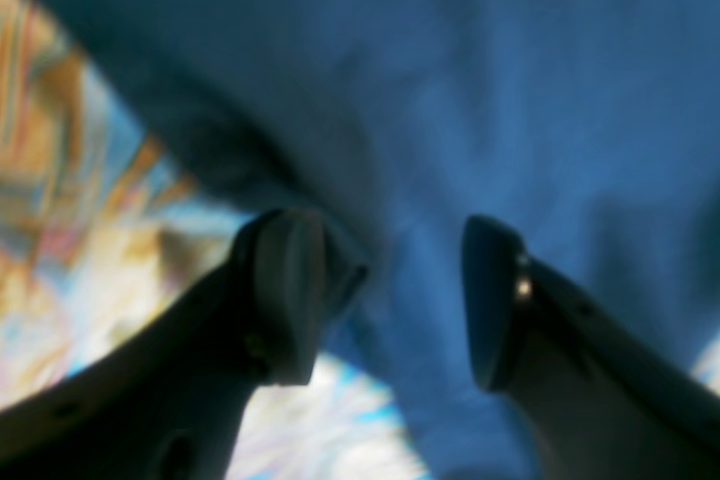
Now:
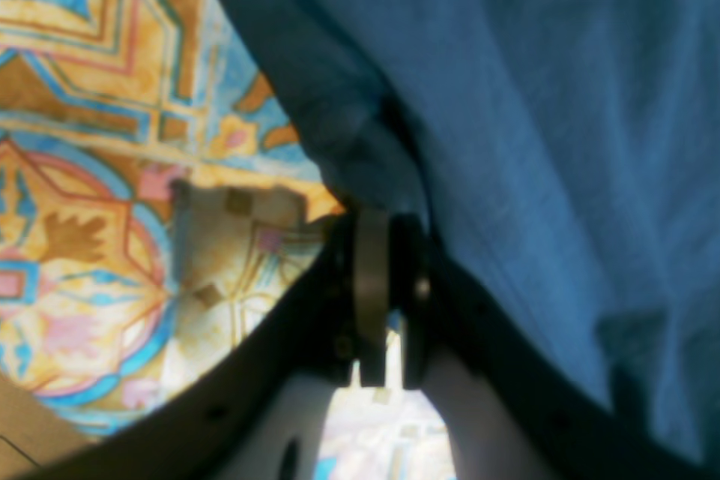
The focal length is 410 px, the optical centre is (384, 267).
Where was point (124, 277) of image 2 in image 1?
[31, 329]
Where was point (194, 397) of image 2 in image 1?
on the gripper
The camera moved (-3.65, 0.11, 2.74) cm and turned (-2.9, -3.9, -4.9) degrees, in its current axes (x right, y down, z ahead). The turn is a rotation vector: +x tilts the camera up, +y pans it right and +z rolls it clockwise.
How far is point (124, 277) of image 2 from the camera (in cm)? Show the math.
In image 1: (31, 329)
Lens distortion: small
With the camera's turn undone = (31, 329) rotated by (2.9, 3.9, 4.9) degrees = (75, 278)
Disparity in x = 75 - 124 = -49 px
Pixels from centre = 75 - 384 = -309 px
Depth = (focal length × move right - pixels from centre × move ahead) / disparity = (410 × (-3.65) - (-309) × 2.74) / (-49) = (-1496.5 - (-846.66)) / (-49) = -649.84 / (-49) = 13.3 cm
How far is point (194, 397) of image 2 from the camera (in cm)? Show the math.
In image 1: it moves with the camera, so can't triangulate
Depth ≈ 6.1 cm
